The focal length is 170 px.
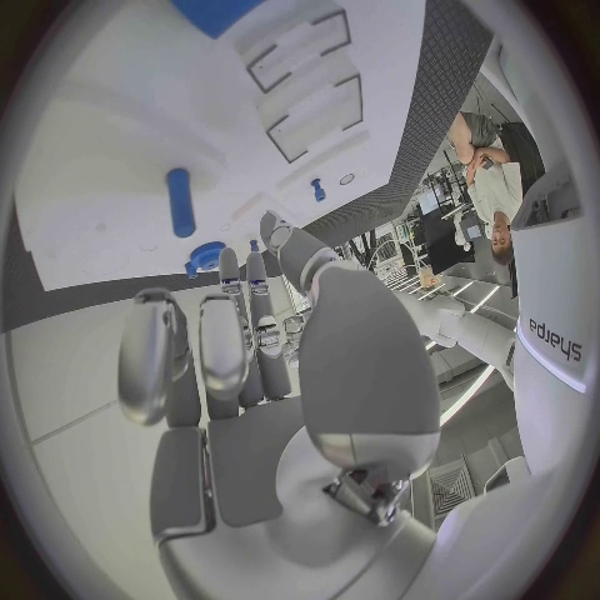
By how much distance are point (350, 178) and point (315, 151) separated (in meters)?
0.09

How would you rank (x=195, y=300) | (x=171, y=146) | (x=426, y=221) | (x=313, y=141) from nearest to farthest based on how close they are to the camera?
(x=171, y=146) → (x=313, y=141) → (x=195, y=300) → (x=426, y=221)

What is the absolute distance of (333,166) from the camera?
16.6cm

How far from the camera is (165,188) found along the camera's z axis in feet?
0.33

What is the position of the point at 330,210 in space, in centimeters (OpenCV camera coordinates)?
(6.6, -13.0, 28.8)

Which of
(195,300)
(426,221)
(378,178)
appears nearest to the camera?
(378,178)

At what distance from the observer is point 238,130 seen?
0.09m

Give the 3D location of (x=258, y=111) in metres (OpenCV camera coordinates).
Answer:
(-0.024, -0.098, 0.083)

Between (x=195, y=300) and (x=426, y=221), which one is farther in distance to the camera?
(x=426, y=221)

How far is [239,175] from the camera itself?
13.4 centimetres

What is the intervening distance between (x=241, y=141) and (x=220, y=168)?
0.03 metres

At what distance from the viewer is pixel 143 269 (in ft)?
0.62

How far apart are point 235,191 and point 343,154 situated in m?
0.12

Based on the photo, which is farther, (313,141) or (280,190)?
(280,190)

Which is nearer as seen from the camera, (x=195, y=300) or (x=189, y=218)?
(x=189, y=218)

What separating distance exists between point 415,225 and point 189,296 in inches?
141.16

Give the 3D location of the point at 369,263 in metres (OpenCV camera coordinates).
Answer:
(0.362, -0.141, 0.765)

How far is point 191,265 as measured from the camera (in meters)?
0.24

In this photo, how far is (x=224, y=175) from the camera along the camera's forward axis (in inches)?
4.93

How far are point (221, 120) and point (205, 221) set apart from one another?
11.4cm

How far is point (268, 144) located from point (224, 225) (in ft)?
0.38

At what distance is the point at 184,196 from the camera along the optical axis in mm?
91

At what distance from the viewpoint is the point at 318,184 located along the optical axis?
179mm
